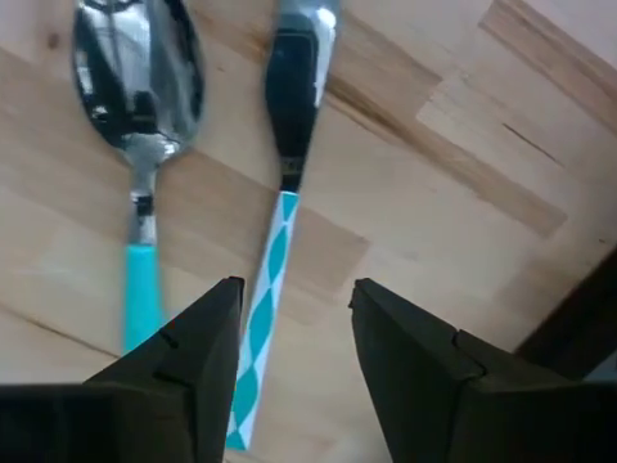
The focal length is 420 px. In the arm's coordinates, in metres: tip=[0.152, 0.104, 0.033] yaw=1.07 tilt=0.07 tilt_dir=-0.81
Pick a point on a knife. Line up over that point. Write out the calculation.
Knife: at (288, 84)
Where the gripper would land: (296, 232)
Gap right in the picture ≈ -0.005 m
Gap up in the picture ≈ 0.050 m
Picture right, in the arm's axes = (cos(yaw), sin(yaw)) = (cos(1.07), sin(1.07)) = (0.480, 0.877)
Picture up, in the arm's axes = (-sin(yaw), cos(yaw)) = (-0.877, 0.480)
Move = gap right × picture right + gap up × picture up = -0.005 × (0.480, 0.877) + 0.050 × (-0.877, 0.480) = (-0.046, 0.020) m
Goal = tip + move = (0.152, 0.104) + (-0.046, 0.020) = (0.106, 0.124) m
Length of the move = √((-0.046)² + 0.020²) = 0.050 m
Already lined up (within 0.02 m)? 0.050 ≥ 0.02, so no
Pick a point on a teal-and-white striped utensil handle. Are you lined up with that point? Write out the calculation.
Teal-and-white striped utensil handle: at (255, 353)
Where the gripper would land: (296, 232)
Gap right in the picture ≈ -0.016 m
Gap up in the picture ≈ -0.054 m
Picture right, in the arm's axes = (cos(yaw), sin(yaw)) = (cos(1.07), sin(1.07)) = (0.480, 0.877)
Picture up, in the arm's axes = (-sin(yaw), cos(yaw)) = (-0.877, 0.480)
Move = gap right × picture right + gap up × picture up = -0.016 × (0.480, 0.877) + (-0.054) × (-0.877, 0.480) = (0.040, -0.040) m
Goal = tip + move = (0.152, 0.104) + (0.040, -0.040) = (0.192, 0.064) m
Length of the move = √(0.040² + (-0.040)²) = 0.057 m
Lined up (within 0.02 m)? 0.057 ≥ 0.02, so no
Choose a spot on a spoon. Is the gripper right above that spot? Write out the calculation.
Spoon: at (136, 53)
Where the gripper would land: (296, 232)
Gap right in the picture ≈ -0.048 m
Gap up in the picture ≈ 0.059 m
Picture right, in the arm's axes = (cos(yaw), sin(yaw)) = (cos(1.07), sin(1.07)) = (0.480, 0.877)
Picture up, in the arm's axes = (-sin(yaw), cos(yaw)) = (-0.877, 0.480)
Move = gap right × picture right + gap up × picture up = -0.048 × (0.480, 0.877) + 0.059 × (-0.877, 0.480) = (-0.075, -0.014) m
Goal = tip + move = (0.152, 0.104) + (-0.075, -0.014) = (0.077, 0.090) m
Length of the move = √((-0.075)² + (-0.014)²) = 0.076 m
Lined up (within 0.02 m)? 0.076 ≥ 0.02, so no
